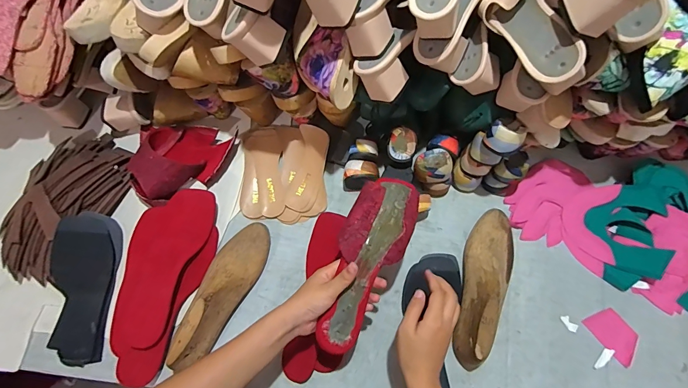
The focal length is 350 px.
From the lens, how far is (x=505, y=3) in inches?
17.40

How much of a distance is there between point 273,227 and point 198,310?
0.18 meters

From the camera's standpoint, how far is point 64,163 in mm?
604

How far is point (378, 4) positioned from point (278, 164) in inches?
12.75

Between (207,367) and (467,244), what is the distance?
1.384 ft

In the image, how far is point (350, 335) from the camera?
0.46m

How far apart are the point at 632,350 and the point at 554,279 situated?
0.14 metres

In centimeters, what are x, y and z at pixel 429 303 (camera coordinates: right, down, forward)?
(10.9, 13.8, 44.8)

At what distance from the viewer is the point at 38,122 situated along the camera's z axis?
2.306 feet

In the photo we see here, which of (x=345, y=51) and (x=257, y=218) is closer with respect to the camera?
(x=345, y=51)

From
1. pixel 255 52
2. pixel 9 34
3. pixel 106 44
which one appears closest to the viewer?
pixel 255 52

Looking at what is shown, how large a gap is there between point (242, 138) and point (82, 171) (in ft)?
0.88

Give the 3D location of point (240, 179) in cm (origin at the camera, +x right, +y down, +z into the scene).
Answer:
(-18.8, -2.7, 63.9)

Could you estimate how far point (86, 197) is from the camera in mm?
597

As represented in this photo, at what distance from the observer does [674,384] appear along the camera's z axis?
52.2 cm

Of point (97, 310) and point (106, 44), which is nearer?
point (97, 310)

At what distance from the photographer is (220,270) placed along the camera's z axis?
21.20 inches

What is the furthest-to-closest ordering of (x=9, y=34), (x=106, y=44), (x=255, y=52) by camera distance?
1. (x=106, y=44)
2. (x=9, y=34)
3. (x=255, y=52)

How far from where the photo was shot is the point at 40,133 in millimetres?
704

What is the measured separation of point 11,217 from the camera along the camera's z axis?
23.62 inches

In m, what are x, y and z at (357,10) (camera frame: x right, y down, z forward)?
(0.017, -0.220, 0.424)

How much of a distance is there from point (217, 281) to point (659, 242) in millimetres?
697

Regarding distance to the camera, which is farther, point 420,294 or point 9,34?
point 9,34
